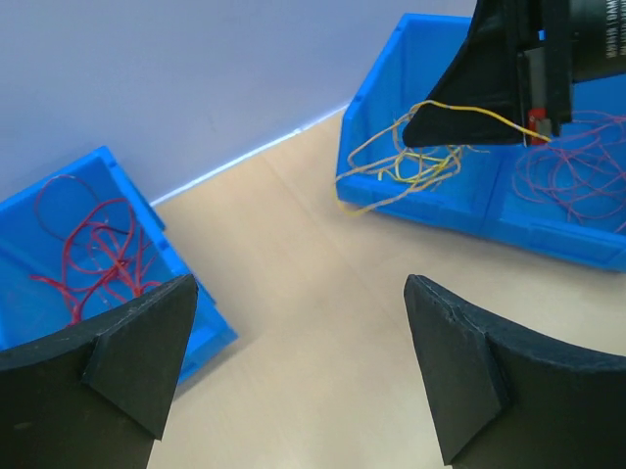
The distance between the lens and the surface at (320,436) is 32 centimetres.
Looking through the camera, the surface at (84,57) is about 36 centimetres away.
For the surface at (182,350) versus the surface at (249,230), closer to the camera is the surface at (182,350).
The surface at (141,55) sits deeper in the scene than the surface at (80,385), by 31 centimetres.
The z-distance from the camera to the surface at (196,374) is 37 centimetres.
Between the surface at (196,374) and the surface at (320,436), the distance is 13 centimetres.
